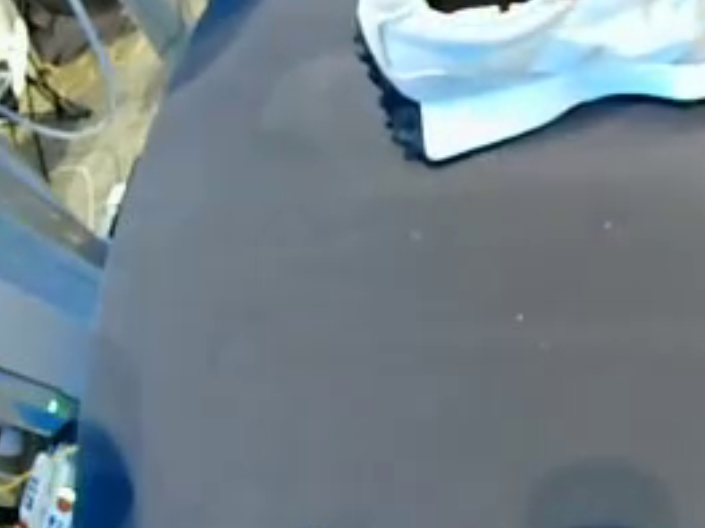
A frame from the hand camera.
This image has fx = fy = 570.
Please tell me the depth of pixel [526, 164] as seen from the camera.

29.8 cm.

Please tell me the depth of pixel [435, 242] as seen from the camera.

30.0 cm.

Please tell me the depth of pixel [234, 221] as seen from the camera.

37.0 cm.

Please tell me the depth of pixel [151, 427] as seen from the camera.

33.3 cm.

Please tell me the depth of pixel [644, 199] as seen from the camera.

26.2 cm.

